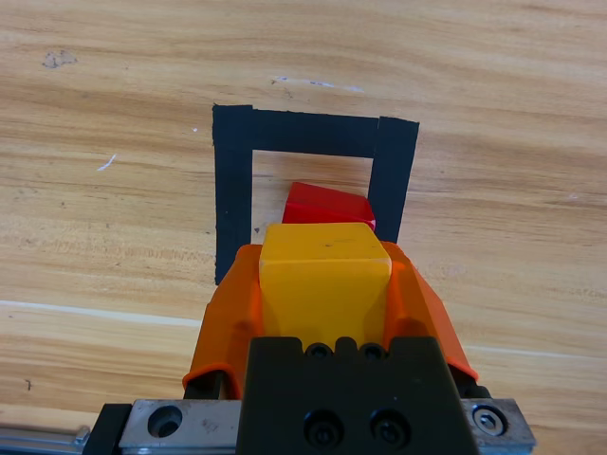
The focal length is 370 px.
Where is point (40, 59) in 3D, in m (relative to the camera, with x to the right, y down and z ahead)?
(-0.129, -0.087, 0.181)

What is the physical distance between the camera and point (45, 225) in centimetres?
21.5

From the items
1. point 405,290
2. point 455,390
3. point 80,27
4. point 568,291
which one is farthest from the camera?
point 568,291

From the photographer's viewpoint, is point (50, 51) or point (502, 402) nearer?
point (502, 402)

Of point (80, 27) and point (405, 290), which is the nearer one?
point (405, 290)

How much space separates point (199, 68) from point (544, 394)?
287mm

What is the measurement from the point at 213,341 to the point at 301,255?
0.123 feet

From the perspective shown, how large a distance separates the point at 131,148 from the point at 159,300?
0.305 feet

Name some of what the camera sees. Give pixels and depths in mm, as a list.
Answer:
- red cube [327,203]: 177 mm
- yellow cube [325,271]: 114 mm
- tape square [233,189]: 200 mm

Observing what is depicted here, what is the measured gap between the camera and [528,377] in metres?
0.238

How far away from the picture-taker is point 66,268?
8.87 inches

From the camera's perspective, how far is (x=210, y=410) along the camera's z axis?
0.255 feet

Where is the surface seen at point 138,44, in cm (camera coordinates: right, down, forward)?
(-7.9, -9.1, 17.6)

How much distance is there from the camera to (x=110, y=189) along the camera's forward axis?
8.04 inches

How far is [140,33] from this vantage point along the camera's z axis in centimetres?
17.4

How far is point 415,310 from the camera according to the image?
103 mm

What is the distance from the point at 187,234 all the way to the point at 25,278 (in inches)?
4.42

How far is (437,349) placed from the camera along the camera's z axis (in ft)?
0.264
